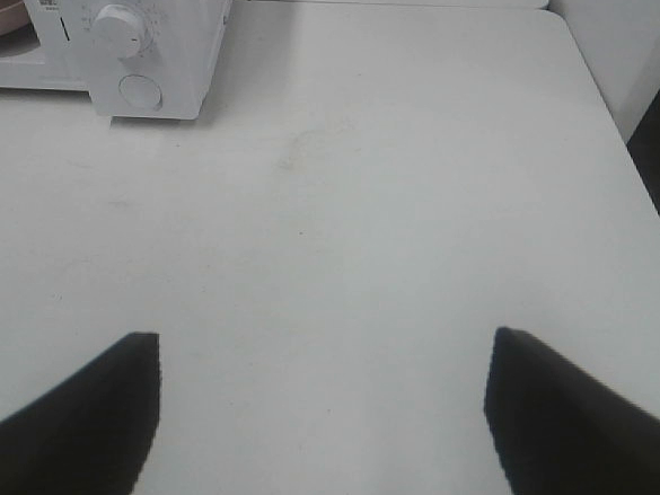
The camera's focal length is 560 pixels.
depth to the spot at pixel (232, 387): 14.2 in
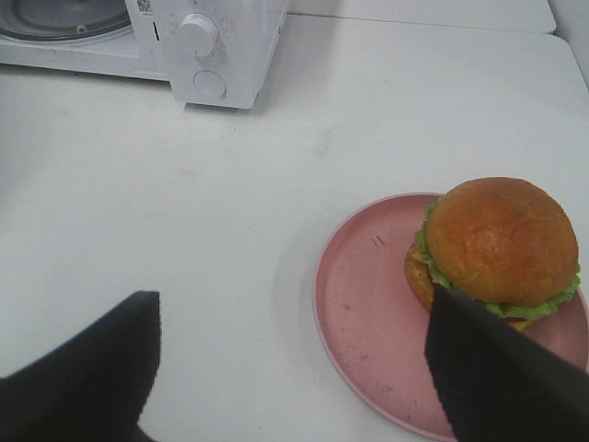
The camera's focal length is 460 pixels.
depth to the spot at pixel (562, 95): 22.5 in
